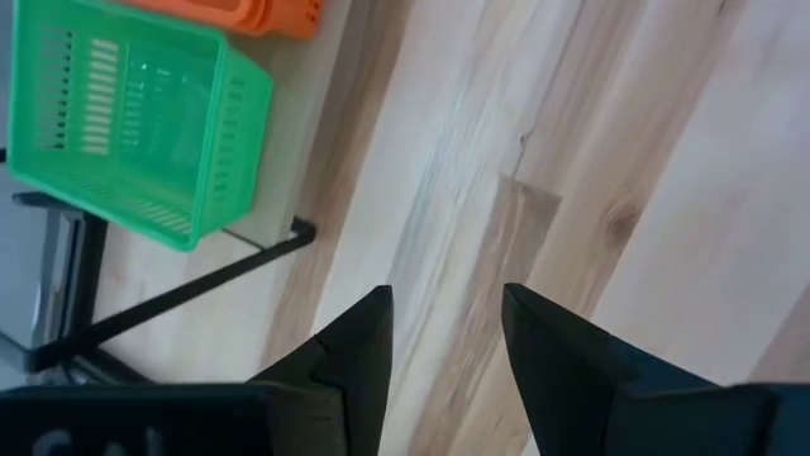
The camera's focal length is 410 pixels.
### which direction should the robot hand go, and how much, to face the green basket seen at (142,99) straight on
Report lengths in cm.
The in-plane displacement between the gripper axis and the green basket seen at (142,99) amounts to 20.0 cm left and 4.6 cm up.

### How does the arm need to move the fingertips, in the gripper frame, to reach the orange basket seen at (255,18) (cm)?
In the tool frame, the orange basket seen at (255,18) is offset from the fingertips by 7.9 cm left, 8.3 cm up and 10.4 cm forward.

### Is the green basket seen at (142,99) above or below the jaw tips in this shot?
The green basket seen at (142,99) appears above the jaw tips in the shot.

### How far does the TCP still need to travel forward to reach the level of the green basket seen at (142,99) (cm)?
Projected onto the approach axis, the distance from the fingertips to the green basket seen at (142,99) comes to 20.4 cm.

